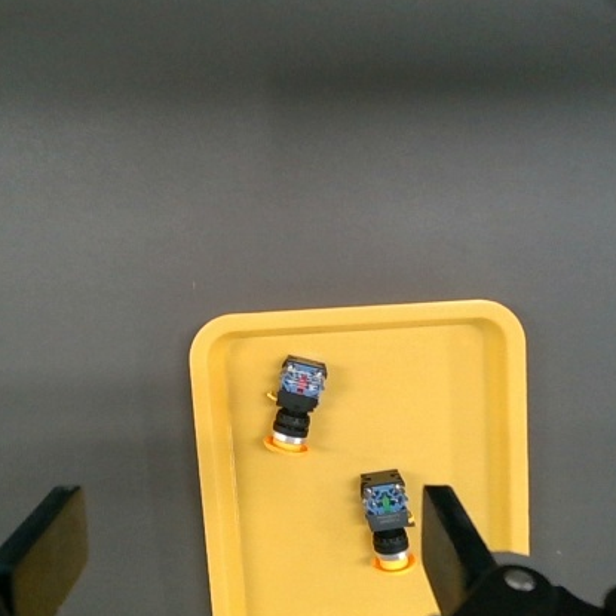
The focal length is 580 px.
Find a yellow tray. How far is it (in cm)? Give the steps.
Location: (426, 383)
Endpoints: (202, 491), (526, 473)
Size in the image = sqrt((526 - 202)^2 + (491 - 473)^2) = 324 px
True size ≈ 26.5 cm
Depth = focal length * true size / size in the image = 580 * 26.5 / 324 = 47.4 cm
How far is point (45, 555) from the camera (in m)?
0.127
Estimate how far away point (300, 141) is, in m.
0.468
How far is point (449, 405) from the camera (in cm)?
48.6
